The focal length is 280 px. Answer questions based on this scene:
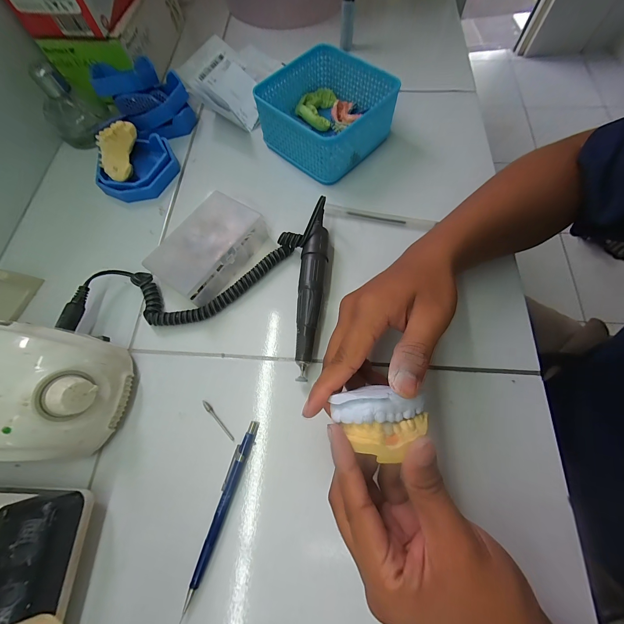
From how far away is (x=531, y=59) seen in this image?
1587 millimetres

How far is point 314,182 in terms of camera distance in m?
0.352

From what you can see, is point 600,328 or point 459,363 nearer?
point 459,363

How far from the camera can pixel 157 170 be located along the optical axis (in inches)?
13.50

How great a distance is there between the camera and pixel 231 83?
38.0 cm

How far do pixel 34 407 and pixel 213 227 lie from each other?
204 millimetres

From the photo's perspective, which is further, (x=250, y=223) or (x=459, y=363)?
(x=250, y=223)

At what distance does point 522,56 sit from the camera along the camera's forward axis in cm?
162.7

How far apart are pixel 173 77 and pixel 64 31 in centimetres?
12.2

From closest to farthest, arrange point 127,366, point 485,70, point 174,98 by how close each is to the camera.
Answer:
point 127,366 → point 174,98 → point 485,70

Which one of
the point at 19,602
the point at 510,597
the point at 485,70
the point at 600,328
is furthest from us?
the point at 485,70

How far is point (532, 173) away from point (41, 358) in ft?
1.479

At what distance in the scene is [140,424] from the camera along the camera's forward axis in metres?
0.268

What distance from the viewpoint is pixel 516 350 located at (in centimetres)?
27.1

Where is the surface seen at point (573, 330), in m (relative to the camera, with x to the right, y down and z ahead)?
(0.409, 0.029, 0.437)

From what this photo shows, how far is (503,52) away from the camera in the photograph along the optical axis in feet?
5.469

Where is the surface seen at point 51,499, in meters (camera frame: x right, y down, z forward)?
(-0.189, 0.136, 0.202)

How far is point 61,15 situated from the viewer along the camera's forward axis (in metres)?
0.319

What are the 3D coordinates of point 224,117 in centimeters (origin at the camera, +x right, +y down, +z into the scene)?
(-12.4, -27.4, 39.2)

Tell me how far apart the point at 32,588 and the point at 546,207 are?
501 mm

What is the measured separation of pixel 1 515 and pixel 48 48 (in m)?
0.515

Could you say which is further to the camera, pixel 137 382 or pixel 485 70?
pixel 485 70

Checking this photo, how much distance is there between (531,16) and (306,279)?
96.70 inches
